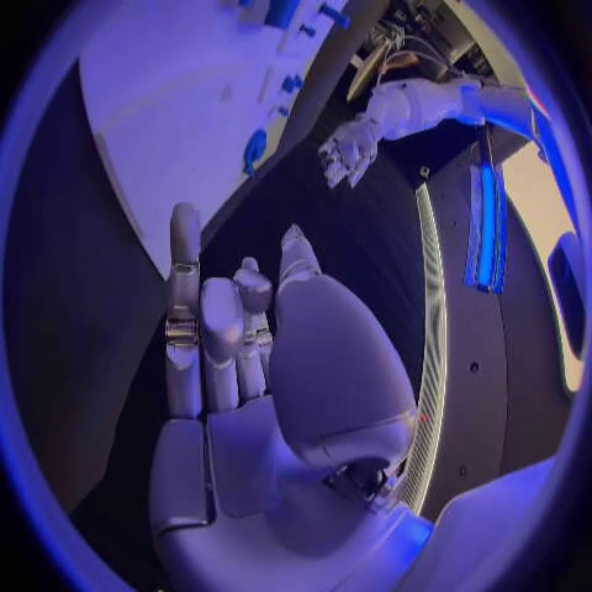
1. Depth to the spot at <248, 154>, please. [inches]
9.7 inches
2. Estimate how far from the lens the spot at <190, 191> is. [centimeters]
17.1 centimeters
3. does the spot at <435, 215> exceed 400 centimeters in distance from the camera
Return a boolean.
false
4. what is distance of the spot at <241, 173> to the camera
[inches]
11.3 inches
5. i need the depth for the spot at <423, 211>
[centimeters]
206.2 centimeters
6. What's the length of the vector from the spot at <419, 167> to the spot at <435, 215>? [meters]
0.866 meters
